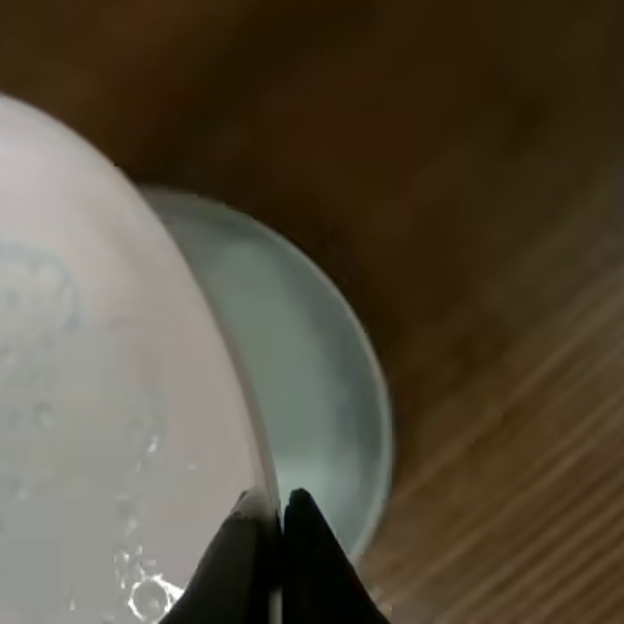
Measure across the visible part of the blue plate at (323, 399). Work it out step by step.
Real span ≈ 14.2 cm
Edges: (229, 209), (375, 527)
Span in pixels = √((375 − 229)² + (527 − 209)²) = 350 px
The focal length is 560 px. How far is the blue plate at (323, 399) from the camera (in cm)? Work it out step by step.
Depth = focal length × real span / span in pixels = 560 × 14.2 / 350 = 22.7 cm
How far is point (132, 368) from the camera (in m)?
0.108
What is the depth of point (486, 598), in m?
0.228
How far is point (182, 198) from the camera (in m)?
0.225
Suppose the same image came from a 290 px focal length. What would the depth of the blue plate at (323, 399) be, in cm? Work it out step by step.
Depth = focal length × real span / span in pixels = 290 × 14.2 / 350 = 11.8 cm
